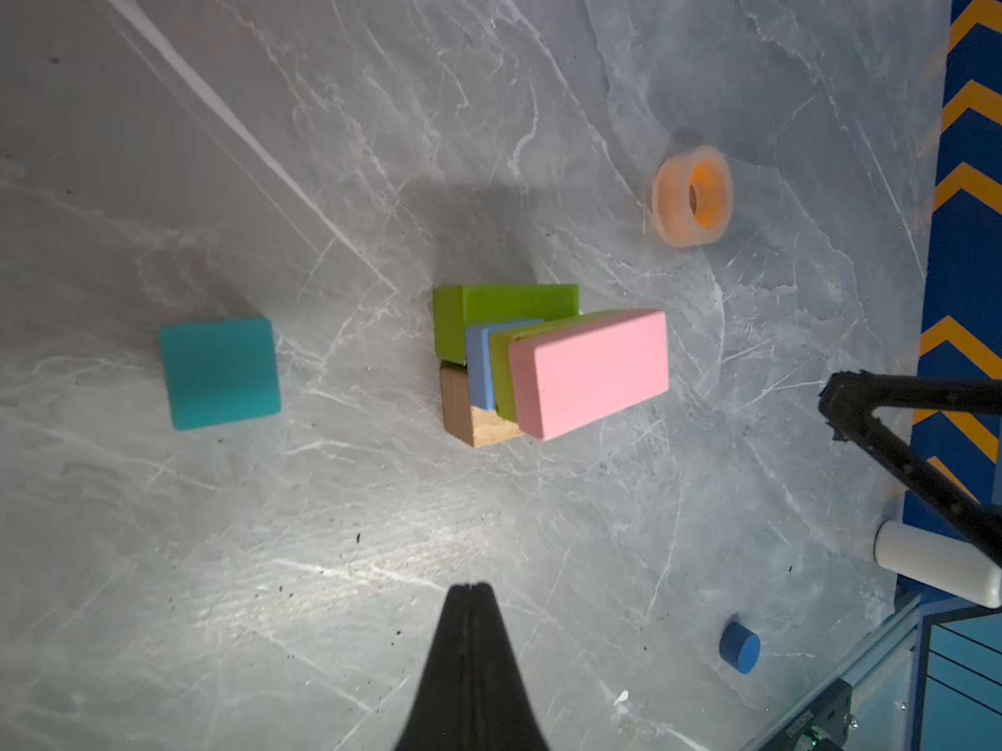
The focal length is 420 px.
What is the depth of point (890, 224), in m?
0.41
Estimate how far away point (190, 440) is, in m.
0.15
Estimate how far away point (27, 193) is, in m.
0.13
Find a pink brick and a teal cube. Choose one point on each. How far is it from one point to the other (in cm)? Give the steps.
Pink brick: at (592, 368), depth ≈ 14.0 cm
Teal cube: at (220, 358), depth ≈ 12.9 cm
Difference in the image plane ≈ 11.7 cm
Depth difference = 14.0 - 12.9 = 1.1 cm
Total distance = √(difference in the image plane² + depth difference²) = √(11.7² + 1.1²) = 11.8 cm
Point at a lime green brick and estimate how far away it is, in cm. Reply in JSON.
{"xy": [500, 303], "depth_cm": 17.3}
